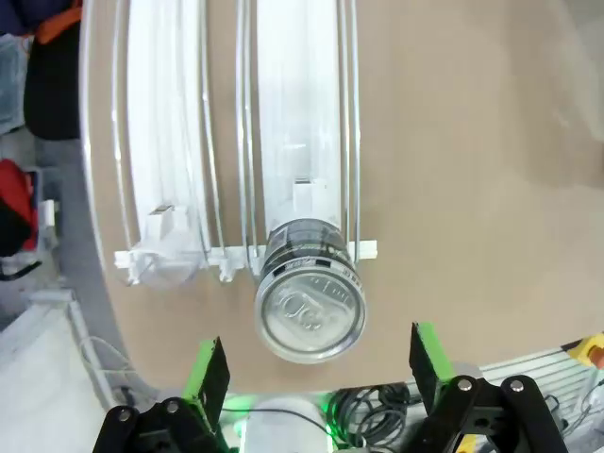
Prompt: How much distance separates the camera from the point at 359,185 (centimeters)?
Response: About 29.1cm.

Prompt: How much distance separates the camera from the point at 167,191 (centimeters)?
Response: About 27.8cm.

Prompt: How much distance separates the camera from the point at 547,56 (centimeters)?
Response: About 25.2cm.

